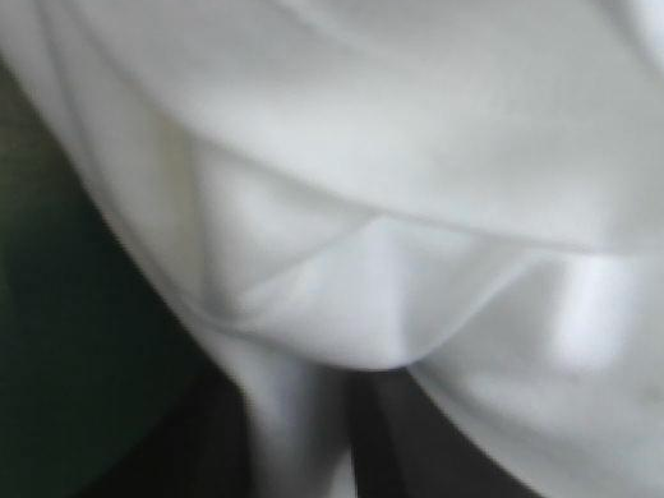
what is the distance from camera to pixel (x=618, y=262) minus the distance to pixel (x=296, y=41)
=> 0.9 in
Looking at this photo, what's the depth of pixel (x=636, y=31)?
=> 4.1 in
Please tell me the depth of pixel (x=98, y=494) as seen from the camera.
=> 2.8 in
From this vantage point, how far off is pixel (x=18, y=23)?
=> 3.6 in
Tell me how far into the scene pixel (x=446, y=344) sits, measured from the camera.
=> 4.6 in
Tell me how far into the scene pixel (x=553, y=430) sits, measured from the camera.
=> 4.9 in
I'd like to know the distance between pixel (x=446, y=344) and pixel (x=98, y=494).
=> 2.6 in
